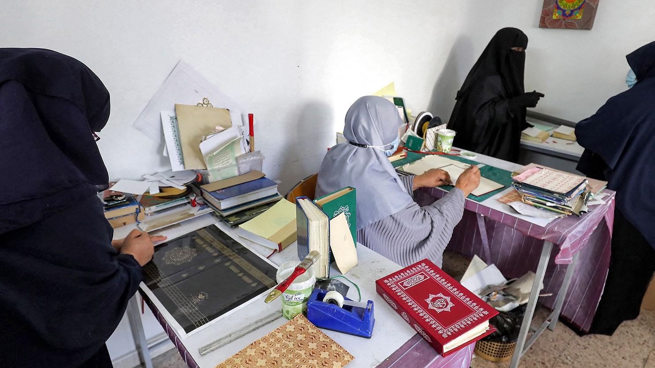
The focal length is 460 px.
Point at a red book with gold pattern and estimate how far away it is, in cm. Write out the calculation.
Position in the image: (437, 306)
Edges: (386, 276), (486, 335)
Span in the image = sqrt((486 - 386)^2 + (335 - 276)^2) = 116 px
True span ≈ 27.7 cm
Distance = focal length * true span / span in the image = 460 * 27.7 / 116 = 109.8 cm
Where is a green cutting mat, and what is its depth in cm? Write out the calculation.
Position in the image: (483, 172)
Edges: (392, 161), (511, 183)
Span in the image = sqrt((511 - 392)^2 + (183 - 161)^2) = 121 px
True span ≈ 49.1 cm
Distance = focal length * true span / span in the image = 460 * 49.1 / 121 = 186.7 cm
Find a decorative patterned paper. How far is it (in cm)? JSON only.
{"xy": [283, 366], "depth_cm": 96.9}
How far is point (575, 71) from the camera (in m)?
2.782
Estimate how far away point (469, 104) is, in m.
2.453
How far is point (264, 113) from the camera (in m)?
1.902
